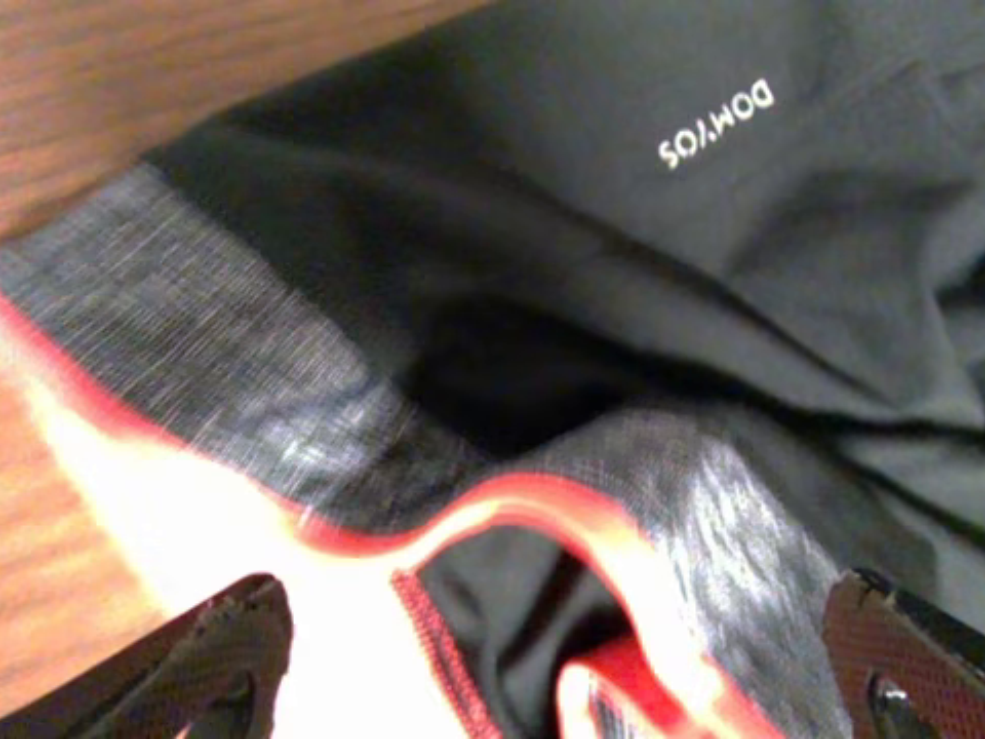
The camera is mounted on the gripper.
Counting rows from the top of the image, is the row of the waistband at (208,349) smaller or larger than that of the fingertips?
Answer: Smaller.
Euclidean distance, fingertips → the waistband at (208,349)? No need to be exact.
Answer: 11 cm.
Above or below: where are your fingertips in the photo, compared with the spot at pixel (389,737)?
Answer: Above.
